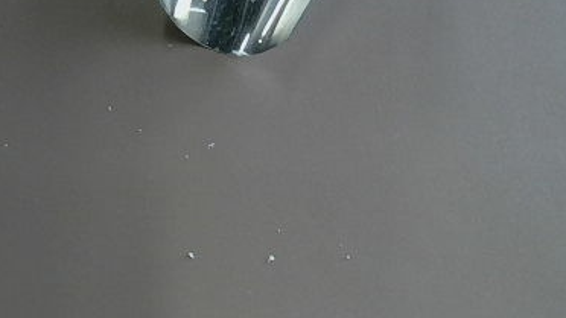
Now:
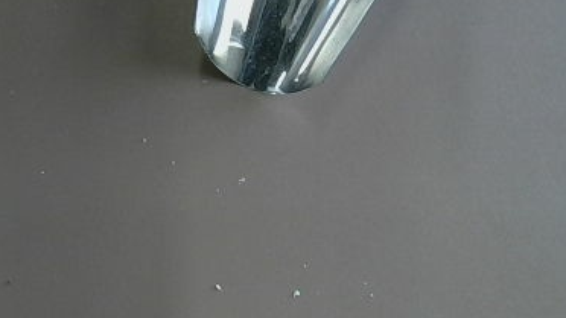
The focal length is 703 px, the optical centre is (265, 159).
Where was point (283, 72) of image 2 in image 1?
[247, 33]
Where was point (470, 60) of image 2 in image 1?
[441, 14]
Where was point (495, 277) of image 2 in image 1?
[472, 235]
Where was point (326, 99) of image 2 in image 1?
[293, 59]
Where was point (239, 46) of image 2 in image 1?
[201, 11]
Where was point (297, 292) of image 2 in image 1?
[272, 257]
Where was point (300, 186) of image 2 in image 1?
[271, 149]
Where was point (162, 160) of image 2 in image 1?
[128, 128]
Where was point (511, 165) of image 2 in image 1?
[486, 120]
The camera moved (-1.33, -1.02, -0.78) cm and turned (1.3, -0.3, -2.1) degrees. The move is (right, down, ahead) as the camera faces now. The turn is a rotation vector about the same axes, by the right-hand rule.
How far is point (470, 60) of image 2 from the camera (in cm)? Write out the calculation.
Same point in image 1: (441, 14)
Lens distortion: small
Corrected for the turn = (441, 14) rotated by (-1.3, 0.3, 2.1) degrees = (449, 37)
Parallax in y = 37 - 60 = -23 px
Pixels from centre = 37 - 159 = -122 px
Depth = (focal length * move down - pixels from centre * move ahead) / parallax = (703 * (-1.02) - (-122) * (-0.78)) / (-23) = (-717.06 - 95.16) / (-23) = -812.22 / (-23) = 35.3 cm
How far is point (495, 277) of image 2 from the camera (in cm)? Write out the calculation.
Same point in image 1: (472, 235)
Lens distortion: small
Corrected for the turn = (472, 235) rotated by (-1.3, 0.3, 2.1) degrees = (473, 259)
Parallax in x = 473 - 495 = -22 px
Pixels from centre = 473 - 265 = 208 px
Depth = (focal length * move right - pixels from centre * move ahead) / parallax = (703 * (-1.33) - 208 * (-0.78)) / (-22) = (-934.99 - (-162.24)) / (-22) = -772.75 / (-22) = 35.1 cm
